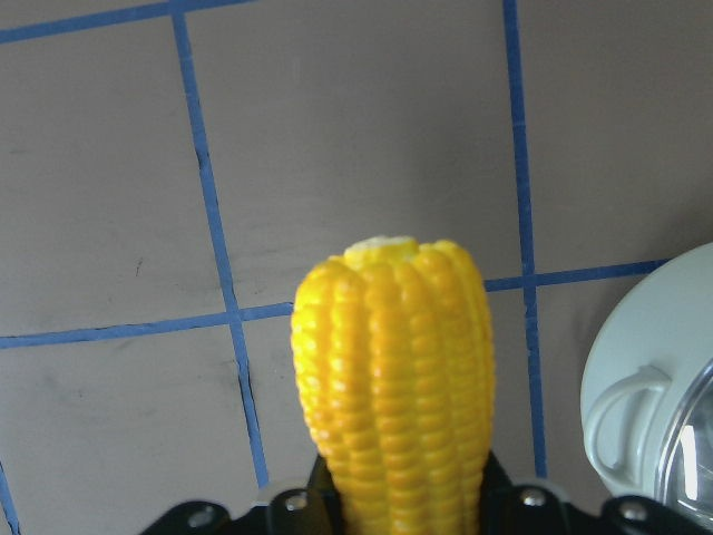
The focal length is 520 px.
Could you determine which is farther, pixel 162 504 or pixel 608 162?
pixel 162 504

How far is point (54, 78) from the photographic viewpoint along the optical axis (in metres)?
0.390

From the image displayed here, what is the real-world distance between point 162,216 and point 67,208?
3.03 inches

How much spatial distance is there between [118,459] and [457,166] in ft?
1.261

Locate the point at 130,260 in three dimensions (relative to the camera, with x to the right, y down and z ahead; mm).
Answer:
(-187, -5, 417)

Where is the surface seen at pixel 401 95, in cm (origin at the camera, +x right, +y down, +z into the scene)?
(3.0, -12.7, 38.2)

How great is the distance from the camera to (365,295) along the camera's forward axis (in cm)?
10.9

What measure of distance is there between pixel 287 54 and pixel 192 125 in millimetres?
90

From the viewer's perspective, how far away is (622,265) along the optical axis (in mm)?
401

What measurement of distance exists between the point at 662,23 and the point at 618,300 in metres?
0.204

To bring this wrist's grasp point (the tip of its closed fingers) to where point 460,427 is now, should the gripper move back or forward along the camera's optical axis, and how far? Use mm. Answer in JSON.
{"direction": "back", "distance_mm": 46}

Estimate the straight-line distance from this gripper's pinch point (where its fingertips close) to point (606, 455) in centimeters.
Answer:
23.4

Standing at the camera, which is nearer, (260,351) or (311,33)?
(311,33)

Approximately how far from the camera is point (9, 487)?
46.6cm

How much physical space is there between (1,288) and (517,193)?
426 mm

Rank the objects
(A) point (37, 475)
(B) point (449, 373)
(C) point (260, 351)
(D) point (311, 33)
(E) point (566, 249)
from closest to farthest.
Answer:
(B) point (449, 373) < (D) point (311, 33) < (E) point (566, 249) < (C) point (260, 351) < (A) point (37, 475)

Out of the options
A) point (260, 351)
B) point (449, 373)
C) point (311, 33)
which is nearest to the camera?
point (449, 373)

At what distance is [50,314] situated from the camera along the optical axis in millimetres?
430

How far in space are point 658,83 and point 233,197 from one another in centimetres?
32.8

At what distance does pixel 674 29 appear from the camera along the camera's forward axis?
0.366 meters

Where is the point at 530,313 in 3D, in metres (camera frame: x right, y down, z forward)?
(0.136, 0.038, 0.412)

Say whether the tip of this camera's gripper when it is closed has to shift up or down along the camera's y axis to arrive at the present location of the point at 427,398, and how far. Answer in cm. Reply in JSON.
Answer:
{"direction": "up", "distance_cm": 3.0}

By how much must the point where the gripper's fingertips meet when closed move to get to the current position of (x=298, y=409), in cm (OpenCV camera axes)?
(-6.6, 6.3, 27.7)

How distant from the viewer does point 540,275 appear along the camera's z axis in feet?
1.332

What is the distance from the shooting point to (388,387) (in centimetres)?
10.9

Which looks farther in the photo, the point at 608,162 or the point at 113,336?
the point at 113,336

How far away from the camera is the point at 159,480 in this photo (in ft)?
1.502
